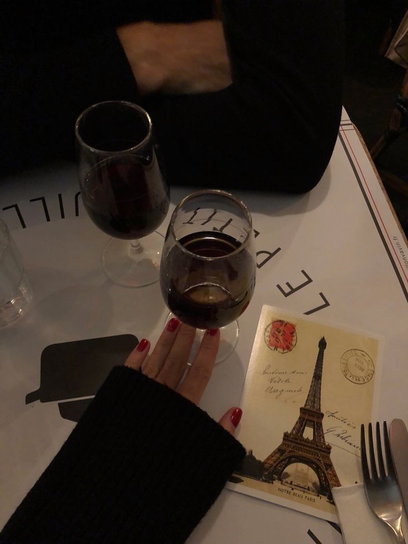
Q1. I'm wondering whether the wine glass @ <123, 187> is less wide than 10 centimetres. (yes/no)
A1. yes

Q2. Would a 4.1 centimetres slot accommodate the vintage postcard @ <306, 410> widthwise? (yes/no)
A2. no

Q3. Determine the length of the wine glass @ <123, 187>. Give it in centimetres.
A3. approximately 13.6 centimetres

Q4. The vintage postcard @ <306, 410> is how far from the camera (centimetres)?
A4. approximately 42.1 centimetres

